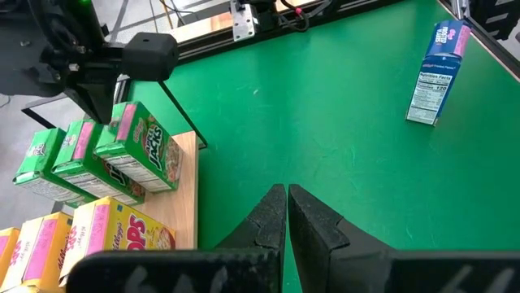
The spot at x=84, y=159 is 162 mm above the table.
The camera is 365 mm above the table.
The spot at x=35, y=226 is 169 mm above the table.
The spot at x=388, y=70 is 0 mm above the table.
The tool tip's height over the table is 264 mm.
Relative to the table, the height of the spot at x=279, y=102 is 0 mm.
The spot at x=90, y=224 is 169 mm above the table.
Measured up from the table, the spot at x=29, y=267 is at 169 mm.
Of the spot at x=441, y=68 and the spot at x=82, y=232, the spot at x=441, y=68 is lower.
